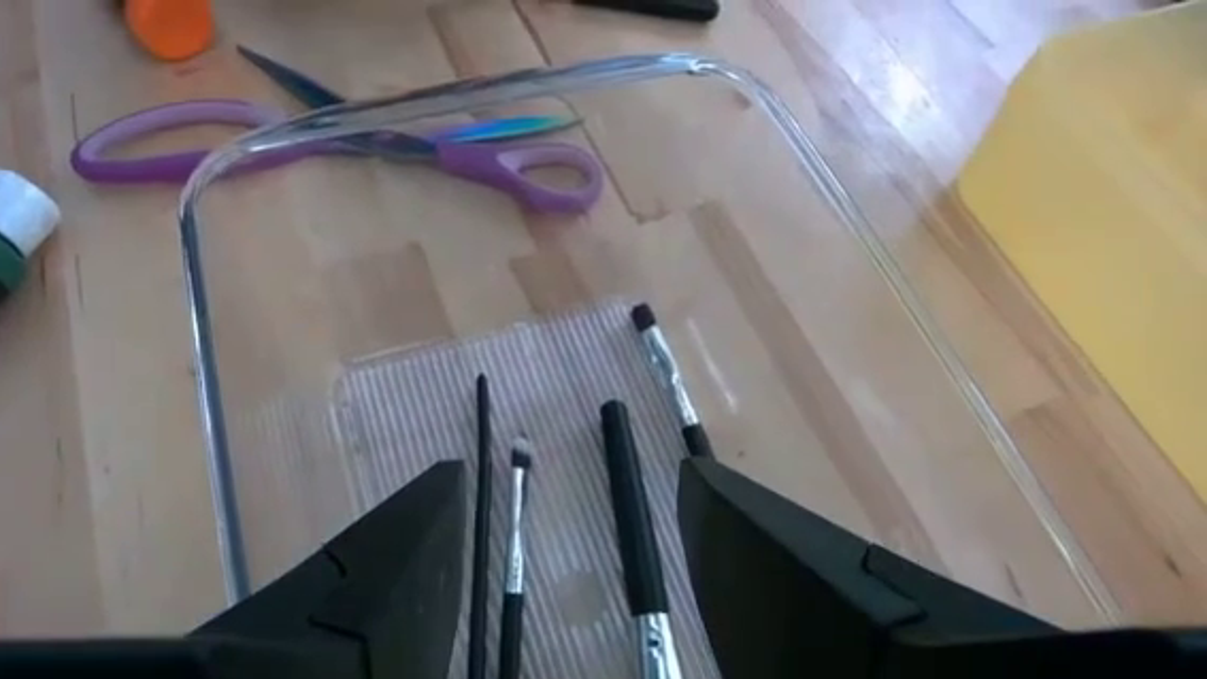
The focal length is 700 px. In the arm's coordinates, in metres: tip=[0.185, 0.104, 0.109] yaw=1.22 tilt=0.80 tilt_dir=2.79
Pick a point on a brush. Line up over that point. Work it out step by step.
Brush: at (514, 586)
Spot straight below the gripper: (558, 606)
Gap right in the picture ≈ -0.014 m
Gap up in the picture ≈ 0.006 m
Picture right, in the arm's axes = (cos(yaw), sin(yaw)) = (cos(1.22), sin(1.22)) = (0.344, 0.939)
Picture up, in the arm's axes = (-sin(yaw), cos(yaw)) = (-0.939, 0.344)
Move = gap right × picture right + gap up × picture up = -0.014 × (0.344, 0.939) + 0.006 × (-0.939, 0.344) = (-0.010, -0.011) m
New position = tip + move = (0.185, 0.104) + (-0.010, -0.011) = (0.175, 0.093) m
Distance to move = √((-0.010)² + (-0.011)²) = 0.015 m
Lined up before the move (within 0.02 m)? 0.015 < 0.02, so yes
